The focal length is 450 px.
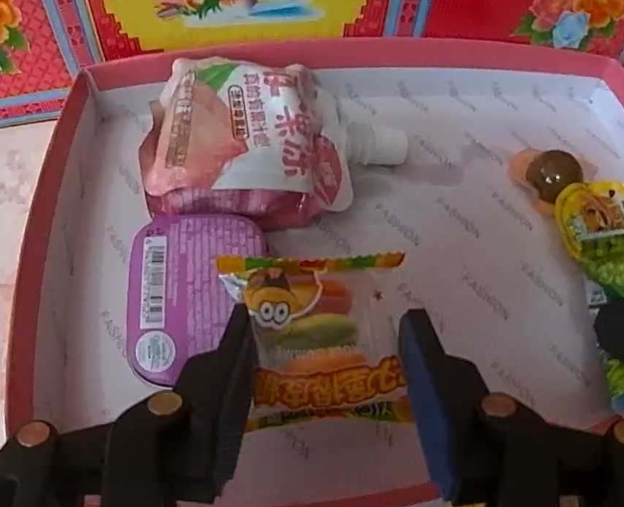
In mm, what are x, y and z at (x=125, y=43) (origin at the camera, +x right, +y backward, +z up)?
(-83, -169, 90)

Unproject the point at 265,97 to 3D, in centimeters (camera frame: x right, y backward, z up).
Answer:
(-1.8, -16.0, 5.8)

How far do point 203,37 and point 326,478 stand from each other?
0.579ft

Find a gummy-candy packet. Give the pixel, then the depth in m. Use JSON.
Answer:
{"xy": [327, 341], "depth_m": 0.115}

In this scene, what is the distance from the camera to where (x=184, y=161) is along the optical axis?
14.2 cm

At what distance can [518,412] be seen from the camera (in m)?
0.075

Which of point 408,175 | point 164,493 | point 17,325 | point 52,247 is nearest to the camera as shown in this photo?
point 164,493

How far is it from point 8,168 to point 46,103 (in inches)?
1.52

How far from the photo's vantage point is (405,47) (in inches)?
7.32

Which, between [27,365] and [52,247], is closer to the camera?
[27,365]

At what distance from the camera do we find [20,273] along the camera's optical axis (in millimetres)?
120

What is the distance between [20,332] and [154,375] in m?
0.044

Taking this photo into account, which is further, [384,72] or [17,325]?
[384,72]

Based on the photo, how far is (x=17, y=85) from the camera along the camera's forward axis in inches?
6.88

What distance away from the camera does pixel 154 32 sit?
0.547 ft

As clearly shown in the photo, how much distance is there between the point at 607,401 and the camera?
0.457 feet

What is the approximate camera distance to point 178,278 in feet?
0.449

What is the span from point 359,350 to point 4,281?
0.142m
